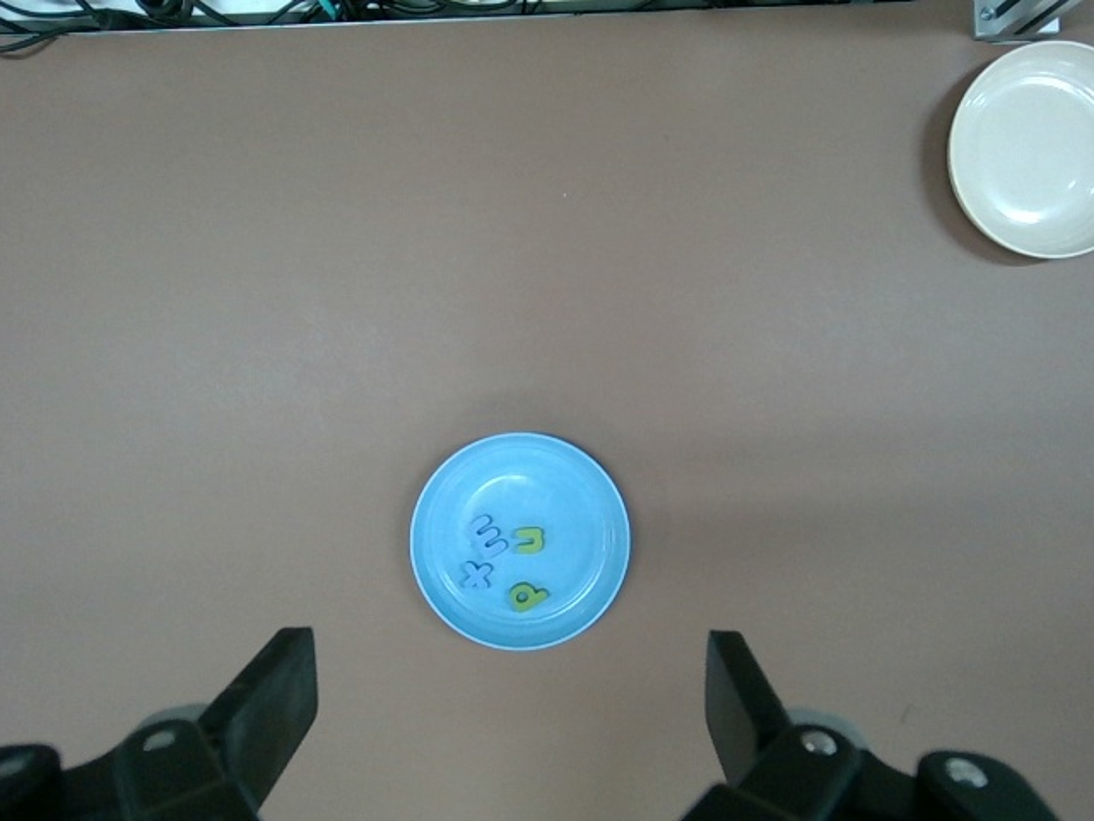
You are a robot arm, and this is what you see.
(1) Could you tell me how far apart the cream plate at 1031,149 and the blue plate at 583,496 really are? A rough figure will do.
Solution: about 0.54 m
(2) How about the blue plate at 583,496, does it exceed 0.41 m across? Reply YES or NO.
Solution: NO
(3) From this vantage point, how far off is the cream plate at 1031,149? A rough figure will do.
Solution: about 0.63 m
